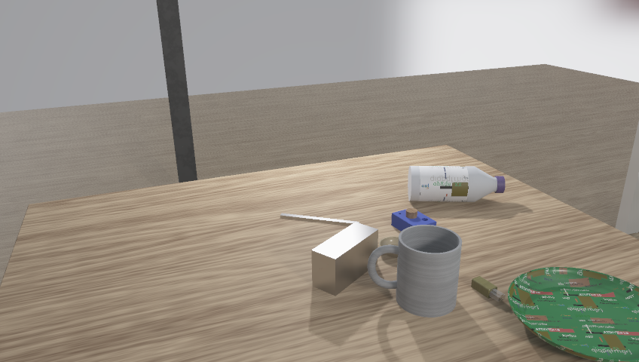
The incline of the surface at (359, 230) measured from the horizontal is 0°.
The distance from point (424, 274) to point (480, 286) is 10.6cm.
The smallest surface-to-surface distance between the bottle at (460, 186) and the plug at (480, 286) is 24.2cm.
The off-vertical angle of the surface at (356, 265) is 0°.
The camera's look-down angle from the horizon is 22°.
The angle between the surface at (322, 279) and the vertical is 0°.
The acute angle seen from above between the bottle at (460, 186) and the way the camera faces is 86°.
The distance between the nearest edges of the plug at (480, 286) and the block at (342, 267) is 13.2cm.
